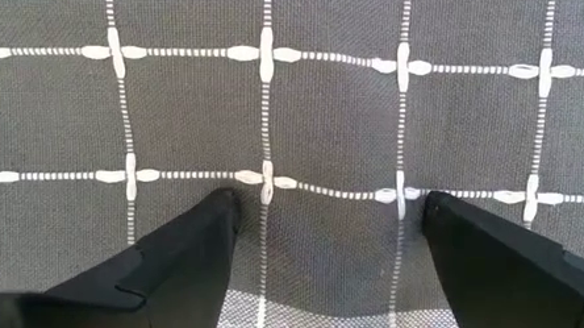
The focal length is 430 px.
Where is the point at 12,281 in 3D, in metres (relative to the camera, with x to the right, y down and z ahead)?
(-0.074, 0.031, 0.112)

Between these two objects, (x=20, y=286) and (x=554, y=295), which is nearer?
(x=554, y=295)

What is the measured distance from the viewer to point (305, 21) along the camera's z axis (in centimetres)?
10.0

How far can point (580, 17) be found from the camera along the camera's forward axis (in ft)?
0.331

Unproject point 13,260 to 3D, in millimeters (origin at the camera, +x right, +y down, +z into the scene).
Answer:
(-74, 25, 111)

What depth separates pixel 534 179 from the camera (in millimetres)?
110

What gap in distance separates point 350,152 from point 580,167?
59mm

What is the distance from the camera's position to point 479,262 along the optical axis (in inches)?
3.23

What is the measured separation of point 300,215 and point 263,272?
1.9 cm

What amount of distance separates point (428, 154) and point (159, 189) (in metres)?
0.069

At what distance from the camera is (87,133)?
0.104 meters

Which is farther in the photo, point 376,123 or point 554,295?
point 376,123

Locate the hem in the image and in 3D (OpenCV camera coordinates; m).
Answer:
[301, 327], at (0.003, 0.044, 0.119)

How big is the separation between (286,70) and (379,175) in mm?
35

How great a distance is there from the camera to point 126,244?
0.111 m

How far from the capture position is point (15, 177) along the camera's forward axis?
10.7 centimetres

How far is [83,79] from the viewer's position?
0.101 meters
